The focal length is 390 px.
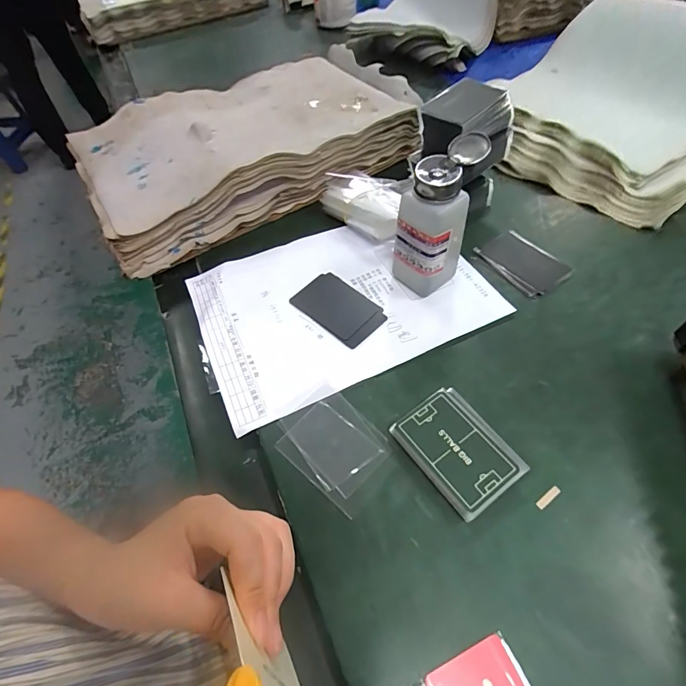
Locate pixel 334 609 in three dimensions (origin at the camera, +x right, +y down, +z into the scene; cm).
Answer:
(-0.6, 18.0, 26.2)

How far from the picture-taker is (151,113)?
1.739 feet

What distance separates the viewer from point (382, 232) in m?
0.459

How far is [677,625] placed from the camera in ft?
0.808

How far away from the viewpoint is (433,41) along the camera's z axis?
709 mm

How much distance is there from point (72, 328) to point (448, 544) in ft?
5.309

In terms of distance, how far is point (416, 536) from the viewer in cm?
28.4

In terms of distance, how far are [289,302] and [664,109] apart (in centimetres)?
62.4

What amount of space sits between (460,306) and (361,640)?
0.975ft

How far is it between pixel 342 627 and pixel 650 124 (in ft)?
2.460

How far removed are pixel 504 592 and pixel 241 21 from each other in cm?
135.9

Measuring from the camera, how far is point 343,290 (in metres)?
0.428

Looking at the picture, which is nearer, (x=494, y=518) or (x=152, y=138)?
(x=494, y=518)

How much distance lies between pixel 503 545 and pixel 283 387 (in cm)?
21.6

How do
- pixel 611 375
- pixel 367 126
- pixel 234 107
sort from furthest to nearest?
pixel 234 107 > pixel 367 126 > pixel 611 375

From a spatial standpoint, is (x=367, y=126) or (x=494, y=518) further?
(x=367, y=126)

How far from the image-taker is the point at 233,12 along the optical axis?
108.6 cm

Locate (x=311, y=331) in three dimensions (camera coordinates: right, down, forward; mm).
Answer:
(-32, -11, 398)

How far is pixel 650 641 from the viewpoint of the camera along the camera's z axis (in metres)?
0.242

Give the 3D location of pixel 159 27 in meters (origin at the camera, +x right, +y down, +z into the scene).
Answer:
(-0.474, -0.815, 1.005)

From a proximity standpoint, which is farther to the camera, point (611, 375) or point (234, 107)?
point (234, 107)

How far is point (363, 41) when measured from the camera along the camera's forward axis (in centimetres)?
83.2

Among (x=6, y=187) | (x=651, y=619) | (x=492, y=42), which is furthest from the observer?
(x=6, y=187)
